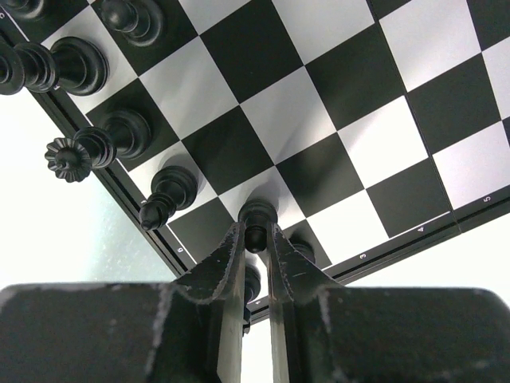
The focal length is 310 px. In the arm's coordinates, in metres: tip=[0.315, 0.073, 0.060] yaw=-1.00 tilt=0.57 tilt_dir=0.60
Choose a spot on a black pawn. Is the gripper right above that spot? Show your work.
Black pawn: at (257, 217)
Going straight down, the gripper lands at: (256, 220)
Gap right in the image ~ 0.001 m
Gap up in the image ~ 0.000 m
Image right, in the arm's axes = (cos(yaw), sin(yaw)) = (cos(-1.00), sin(-1.00)) = (0.540, -0.841)
Image up, in the arm's axes = (-sin(yaw), cos(yaw)) = (0.841, 0.540)
Move = gap right * image right + gap up * image up = 0.001 * (0.540, -0.841) + 0.000 * (0.841, 0.540) = (0.001, -0.001) m
New position = tip + move = (0.315, 0.073) + (0.001, -0.001) = (0.316, 0.072) m
Length of the move = sqrt(0.001**2 + (-0.001)**2) = 0.001 m
Lined up (within 0.02 m)? 0.001 < 0.02, so yes
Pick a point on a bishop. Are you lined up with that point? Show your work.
Bishop: at (169, 194)
Going straight down, the gripper lands at: (256, 220)
Gap right in the image ~ -0.041 m
Gap up in the image ~ 0.016 m
Image right, in the arm's axes = (cos(yaw), sin(yaw)) = (cos(-1.00), sin(-1.00)) = (0.540, -0.841)
Image up, in the arm's axes = (-sin(yaw), cos(yaw)) = (0.841, 0.540)
Move = gap right * image right + gap up * image up = -0.041 * (0.540, -0.841) + 0.016 * (0.841, 0.540) = (-0.009, 0.043) m
New position = tip + move = (0.315, 0.073) + (-0.009, 0.043) = (0.306, 0.116) m
Length of the move = sqrt((-0.009)**2 + 0.043**2) = 0.044 m
Lined up (within 0.02 m)? 0.044 >= 0.02, so no
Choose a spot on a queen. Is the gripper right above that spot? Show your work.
Queen: at (84, 150)
Going straight down, the gripper lands at: (256, 220)
Gap right in the image ~ -0.059 m
Gap up in the image ~ 0.044 m
Image right, in the arm's axes = (cos(yaw), sin(yaw)) = (cos(-1.00), sin(-1.00)) = (0.540, -0.841)
Image up, in the arm's axes = (-sin(yaw), cos(yaw)) = (0.841, 0.540)
Move = gap right * image right + gap up * image up = -0.059 * (0.540, -0.841) + 0.044 * (0.841, 0.540) = (0.005, 0.073) m
New position = tip + move = (0.315, 0.073) + (0.005, 0.073) = (0.320, 0.146) m
Length of the move = sqrt(0.005**2 + 0.073**2) = 0.073 m
Lined up (within 0.02 m)? 0.073 >= 0.02, so no
